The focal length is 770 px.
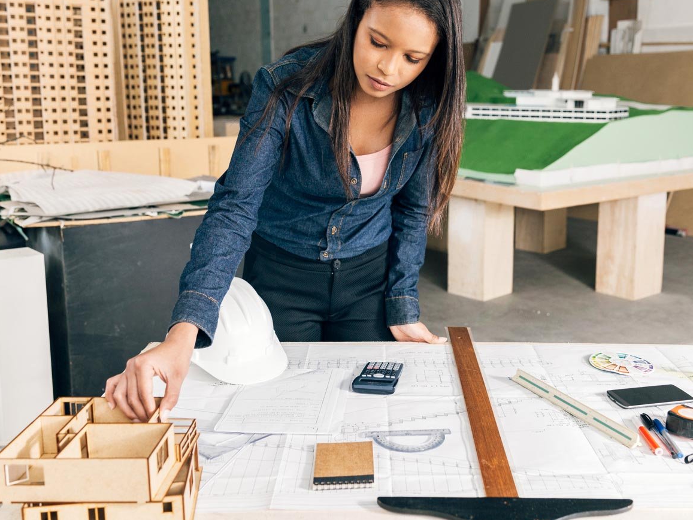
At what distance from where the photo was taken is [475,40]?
22.7 ft

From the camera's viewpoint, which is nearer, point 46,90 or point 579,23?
point 46,90

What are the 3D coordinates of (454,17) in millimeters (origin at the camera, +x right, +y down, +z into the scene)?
(179, -400, 1246)

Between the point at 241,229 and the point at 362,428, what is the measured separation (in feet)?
1.35

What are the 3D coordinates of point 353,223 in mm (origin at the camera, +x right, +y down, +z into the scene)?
(16, -74, 1545)

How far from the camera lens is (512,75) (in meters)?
6.34

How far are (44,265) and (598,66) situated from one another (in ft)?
15.5

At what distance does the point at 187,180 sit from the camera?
8.61ft

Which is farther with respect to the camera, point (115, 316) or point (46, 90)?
point (46, 90)

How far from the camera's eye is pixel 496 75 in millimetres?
6511

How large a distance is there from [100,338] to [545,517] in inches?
68.7

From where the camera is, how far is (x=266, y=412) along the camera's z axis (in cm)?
112

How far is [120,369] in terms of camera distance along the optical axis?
237 cm

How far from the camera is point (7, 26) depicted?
8.91ft

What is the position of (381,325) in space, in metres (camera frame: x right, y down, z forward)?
(0.08, 0.14, 1.66)

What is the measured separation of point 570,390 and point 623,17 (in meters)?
5.24

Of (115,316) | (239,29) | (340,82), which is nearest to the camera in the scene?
(340,82)

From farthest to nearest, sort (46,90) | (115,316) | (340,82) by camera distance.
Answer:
(46,90) > (115,316) > (340,82)

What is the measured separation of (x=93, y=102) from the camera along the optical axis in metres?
2.92

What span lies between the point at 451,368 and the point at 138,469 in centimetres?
64

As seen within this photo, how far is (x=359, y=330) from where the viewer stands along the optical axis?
165 centimetres

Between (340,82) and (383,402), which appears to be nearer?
(383,402)

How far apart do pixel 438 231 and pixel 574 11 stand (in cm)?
491
